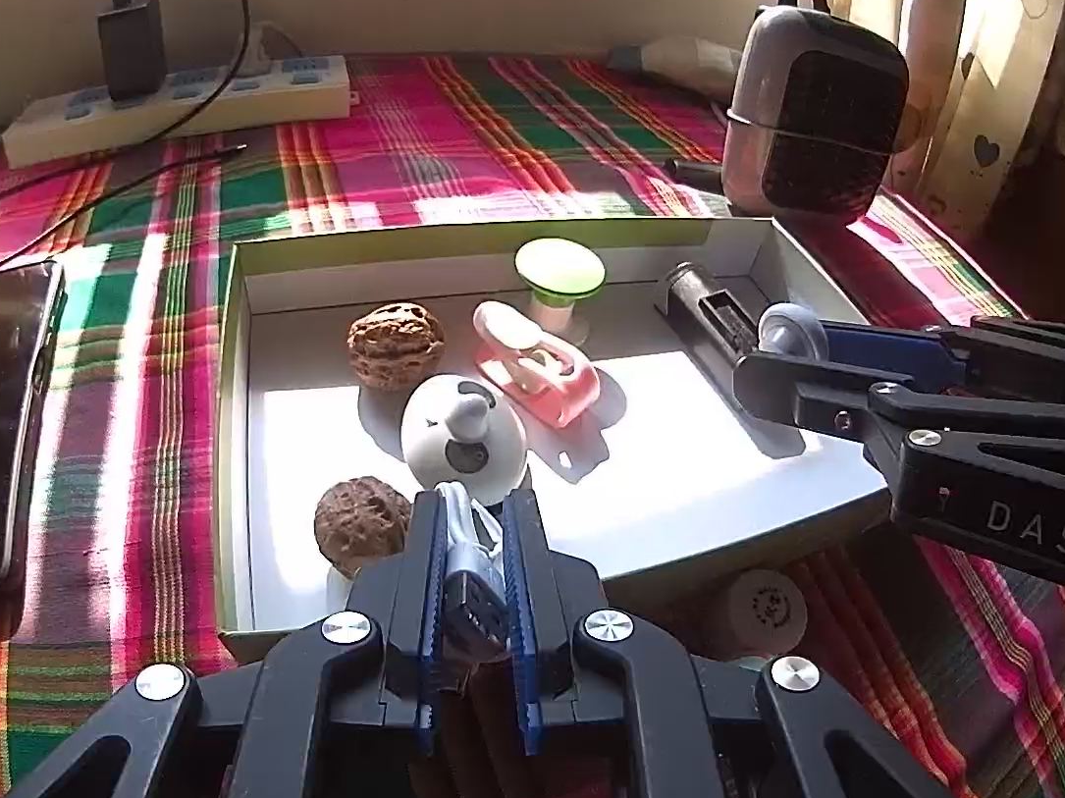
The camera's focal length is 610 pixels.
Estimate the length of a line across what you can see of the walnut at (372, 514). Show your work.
Physical size ≈ 2.6 cm
Opposite edges: (318, 546), (404, 496)
Size in pixels = √((404 - 318)² + (546 - 496)²) = 99 px
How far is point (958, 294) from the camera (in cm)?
31.7
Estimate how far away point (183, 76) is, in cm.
37.7
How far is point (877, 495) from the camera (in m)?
0.15
